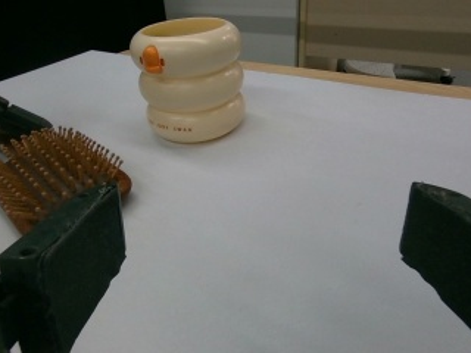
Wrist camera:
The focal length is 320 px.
- Reading this image like a line of English text, which would you reach first, the cup or the wooden hairbrush?
- the wooden hairbrush
- Turn this picture upside down. Is the cup then on the right or left of the wooden hairbrush?
- left
